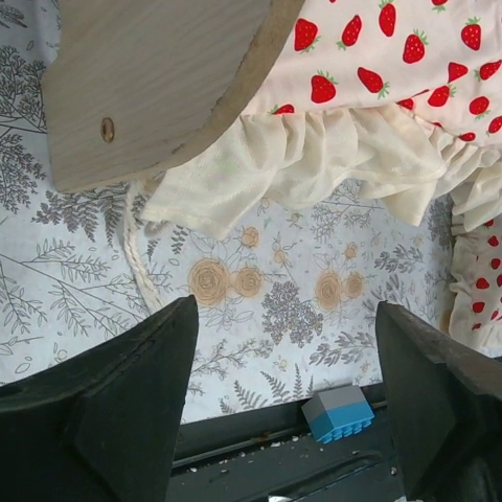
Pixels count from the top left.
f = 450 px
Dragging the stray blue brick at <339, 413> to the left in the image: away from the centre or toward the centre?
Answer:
toward the centre
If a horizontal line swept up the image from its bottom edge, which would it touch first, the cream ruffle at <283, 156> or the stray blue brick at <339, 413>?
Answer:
the stray blue brick
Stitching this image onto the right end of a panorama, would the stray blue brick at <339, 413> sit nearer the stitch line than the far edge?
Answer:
no
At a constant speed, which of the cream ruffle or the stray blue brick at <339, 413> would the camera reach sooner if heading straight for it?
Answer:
the cream ruffle
